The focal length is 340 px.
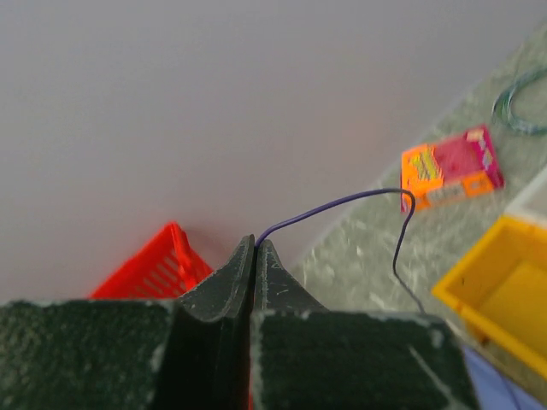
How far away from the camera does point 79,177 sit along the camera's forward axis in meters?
0.452

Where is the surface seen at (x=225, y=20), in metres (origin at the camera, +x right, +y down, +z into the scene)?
(-0.063, -0.250, 0.443)

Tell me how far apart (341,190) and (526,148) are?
28.9cm

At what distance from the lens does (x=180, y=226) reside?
0.537 m

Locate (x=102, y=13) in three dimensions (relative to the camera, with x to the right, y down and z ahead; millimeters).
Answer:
(-202, -230, 392)

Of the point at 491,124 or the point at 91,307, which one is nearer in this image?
the point at 91,307

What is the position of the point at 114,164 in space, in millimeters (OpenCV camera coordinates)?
(-220, -60, 463)

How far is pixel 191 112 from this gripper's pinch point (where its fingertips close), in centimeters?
37.5

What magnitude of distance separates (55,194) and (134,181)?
0.337 feet

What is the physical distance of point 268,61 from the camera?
19.12 inches

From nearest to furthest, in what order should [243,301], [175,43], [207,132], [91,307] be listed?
[91,307] < [243,301] < [175,43] < [207,132]

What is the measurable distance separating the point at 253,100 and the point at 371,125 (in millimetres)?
226

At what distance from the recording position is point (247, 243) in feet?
0.445

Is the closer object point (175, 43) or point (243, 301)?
point (243, 301)

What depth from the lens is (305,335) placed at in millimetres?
32

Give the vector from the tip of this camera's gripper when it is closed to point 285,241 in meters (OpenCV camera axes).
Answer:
(0.031, 0.046, 0.476)

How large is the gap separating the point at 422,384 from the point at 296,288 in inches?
2.43

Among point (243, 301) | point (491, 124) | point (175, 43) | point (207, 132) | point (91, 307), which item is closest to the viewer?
point (91, 307)

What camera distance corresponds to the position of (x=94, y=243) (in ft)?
1.624

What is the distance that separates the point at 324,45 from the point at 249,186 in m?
0.246

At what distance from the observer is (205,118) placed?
48.5cm

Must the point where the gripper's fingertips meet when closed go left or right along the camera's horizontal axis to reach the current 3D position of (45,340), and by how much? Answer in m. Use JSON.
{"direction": "left", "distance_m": 0.016}

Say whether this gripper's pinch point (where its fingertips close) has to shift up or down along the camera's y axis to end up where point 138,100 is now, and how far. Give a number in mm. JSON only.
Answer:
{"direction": "up", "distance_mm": 160}

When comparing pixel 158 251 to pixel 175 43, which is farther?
pixel 158 251

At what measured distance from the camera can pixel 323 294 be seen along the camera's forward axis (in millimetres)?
556

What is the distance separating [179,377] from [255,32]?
0.500 metres

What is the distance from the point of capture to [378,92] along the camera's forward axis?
0.573 m
